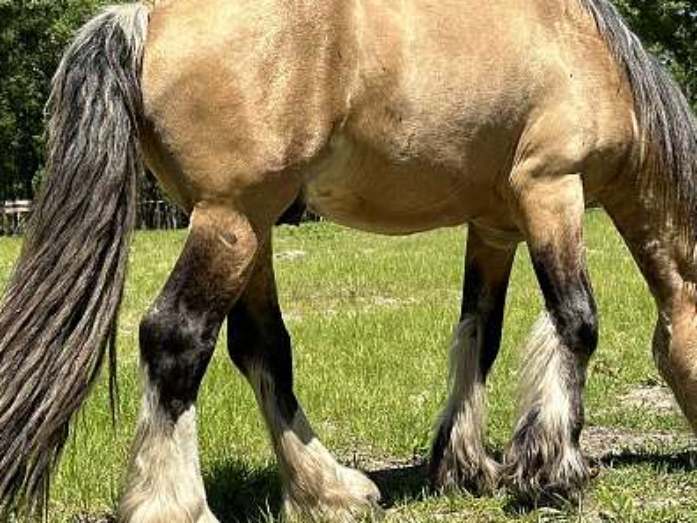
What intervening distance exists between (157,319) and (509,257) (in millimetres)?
2218

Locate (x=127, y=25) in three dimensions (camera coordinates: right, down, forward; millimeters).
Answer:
(-861, -920, 3460)

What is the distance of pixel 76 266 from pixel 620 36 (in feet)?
9.46

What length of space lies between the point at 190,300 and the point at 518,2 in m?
2.21

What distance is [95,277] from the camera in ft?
10.9

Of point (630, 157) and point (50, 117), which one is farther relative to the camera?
point (630, 157)

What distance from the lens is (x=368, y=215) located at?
4.06 m

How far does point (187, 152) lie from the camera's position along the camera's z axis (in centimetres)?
336

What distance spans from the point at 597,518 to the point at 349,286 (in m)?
9.33

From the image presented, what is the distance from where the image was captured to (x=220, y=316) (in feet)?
11.2

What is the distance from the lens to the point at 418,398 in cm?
670

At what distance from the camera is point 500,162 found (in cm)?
414

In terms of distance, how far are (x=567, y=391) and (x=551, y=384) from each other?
0.08 metres

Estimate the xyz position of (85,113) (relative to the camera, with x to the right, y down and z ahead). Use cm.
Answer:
(-99, -56, 337)

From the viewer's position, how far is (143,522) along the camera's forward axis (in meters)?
3.31

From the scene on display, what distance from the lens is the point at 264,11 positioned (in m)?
3.44

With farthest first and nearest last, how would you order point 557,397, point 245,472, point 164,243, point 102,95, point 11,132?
point 11,132 > point 164,243 > point 245,472 > point 557,397 > point 102,95

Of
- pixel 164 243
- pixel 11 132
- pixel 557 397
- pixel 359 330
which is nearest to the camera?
pixel 557 397

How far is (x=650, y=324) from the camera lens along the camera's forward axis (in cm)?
919

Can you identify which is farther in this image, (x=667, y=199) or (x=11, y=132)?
(x=11, y=132)

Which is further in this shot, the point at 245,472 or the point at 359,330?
the point at 359,330

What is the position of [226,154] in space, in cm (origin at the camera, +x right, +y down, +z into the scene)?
(-46, -40, 332)

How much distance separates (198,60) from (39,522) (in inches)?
69.4
